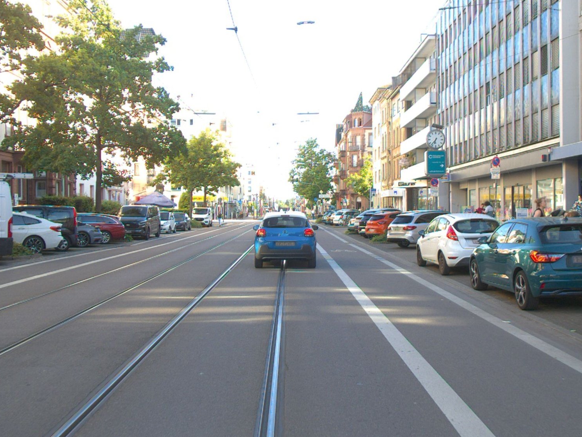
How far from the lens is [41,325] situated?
8.75 metres

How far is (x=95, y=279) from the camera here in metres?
14.2

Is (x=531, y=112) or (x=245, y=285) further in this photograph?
(x=531, y=112)

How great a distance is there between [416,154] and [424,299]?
50.3 m

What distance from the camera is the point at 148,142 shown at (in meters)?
32.6

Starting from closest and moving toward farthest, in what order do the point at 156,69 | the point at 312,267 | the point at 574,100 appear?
the point at 312,267, the point at 574,100, the point at 156,69

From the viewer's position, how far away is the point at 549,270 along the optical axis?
9.25 m

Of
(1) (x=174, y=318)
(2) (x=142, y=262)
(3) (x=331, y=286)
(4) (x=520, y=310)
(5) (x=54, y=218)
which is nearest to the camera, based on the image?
(1) (x=174, y=318)

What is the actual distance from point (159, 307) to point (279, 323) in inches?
91.5

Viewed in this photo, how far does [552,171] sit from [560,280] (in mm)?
24051

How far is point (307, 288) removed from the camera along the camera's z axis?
12279mm

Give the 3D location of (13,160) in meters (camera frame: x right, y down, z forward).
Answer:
(-17.45, -3.46, 39.98)

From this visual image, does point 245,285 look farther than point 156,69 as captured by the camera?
No

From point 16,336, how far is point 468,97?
40132 millimetres

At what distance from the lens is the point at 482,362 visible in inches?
254

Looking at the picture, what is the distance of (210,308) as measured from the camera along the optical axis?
32.8 feet

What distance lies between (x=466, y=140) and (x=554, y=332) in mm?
37725

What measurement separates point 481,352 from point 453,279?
7371 millimetres

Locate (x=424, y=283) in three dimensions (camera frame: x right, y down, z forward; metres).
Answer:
(2.87, 1.32, 13.44)

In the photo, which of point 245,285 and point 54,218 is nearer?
point 245,285

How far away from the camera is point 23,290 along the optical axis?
499 inches

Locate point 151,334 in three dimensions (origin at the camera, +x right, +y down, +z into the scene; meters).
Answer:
(-1.71, 1.36, 7.79)

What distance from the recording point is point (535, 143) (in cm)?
3169
